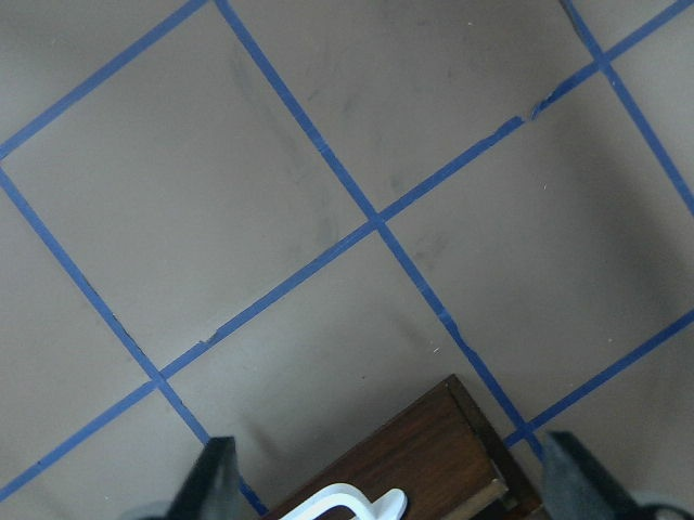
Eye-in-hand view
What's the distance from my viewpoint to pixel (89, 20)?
42.2 cm.
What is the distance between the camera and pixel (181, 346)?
45.3 cm.
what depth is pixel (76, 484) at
46.4 cm.
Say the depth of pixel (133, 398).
45.7 cm.
